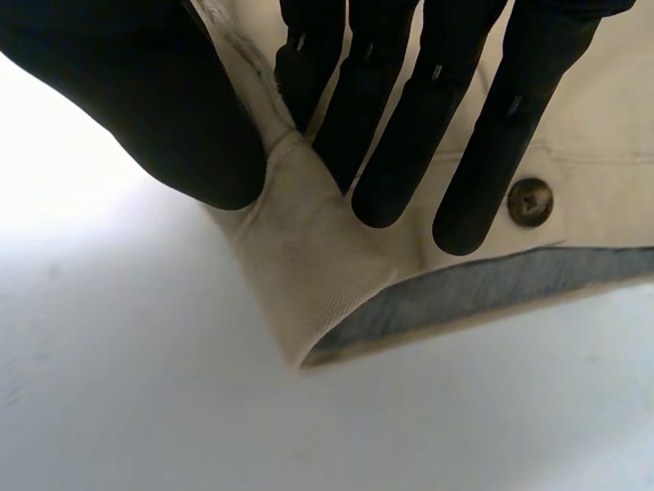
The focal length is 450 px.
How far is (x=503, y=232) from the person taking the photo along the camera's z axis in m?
0.177

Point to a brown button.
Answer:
(529, 201)

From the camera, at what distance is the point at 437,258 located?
17.1cm

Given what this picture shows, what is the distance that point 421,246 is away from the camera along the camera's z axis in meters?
0.171

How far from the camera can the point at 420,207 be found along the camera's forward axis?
17.2cm
